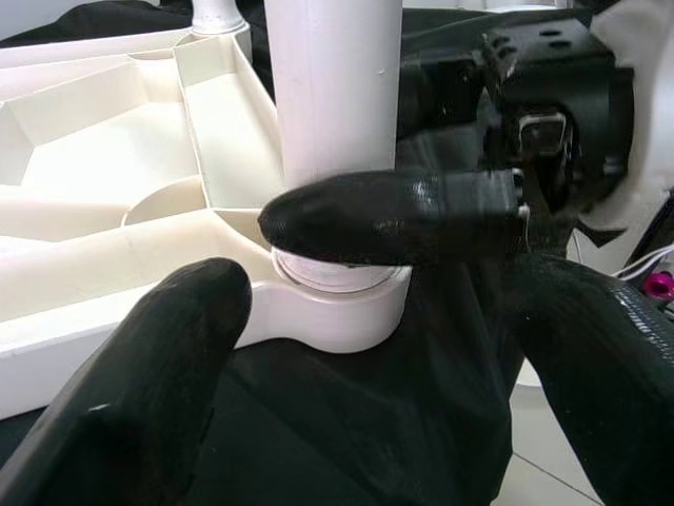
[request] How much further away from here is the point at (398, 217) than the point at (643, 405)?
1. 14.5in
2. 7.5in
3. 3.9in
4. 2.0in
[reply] 4.
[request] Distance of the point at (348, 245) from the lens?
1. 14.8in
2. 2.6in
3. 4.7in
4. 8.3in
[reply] 3.
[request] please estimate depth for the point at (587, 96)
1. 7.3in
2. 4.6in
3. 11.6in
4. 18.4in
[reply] 2.
